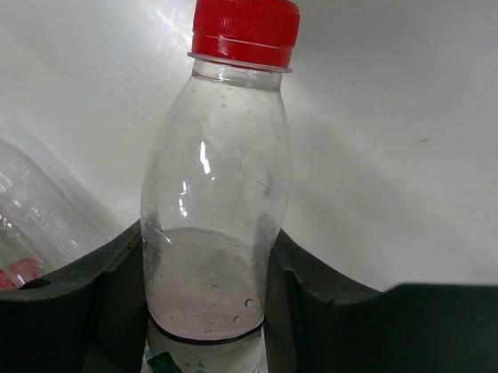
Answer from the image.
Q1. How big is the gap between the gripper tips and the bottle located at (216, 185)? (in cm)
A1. 5.1 cm

